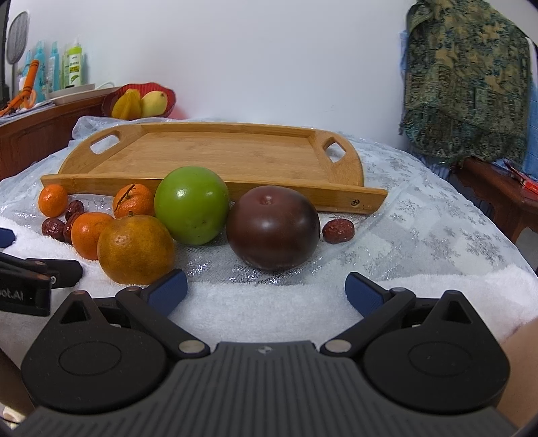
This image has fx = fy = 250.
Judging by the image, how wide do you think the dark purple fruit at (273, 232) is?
around 6.3 cm

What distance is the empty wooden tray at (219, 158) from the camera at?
around 30.9 cm

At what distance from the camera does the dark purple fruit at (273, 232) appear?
around 14.9 cm

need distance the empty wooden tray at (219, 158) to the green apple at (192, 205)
around 16.3 cm

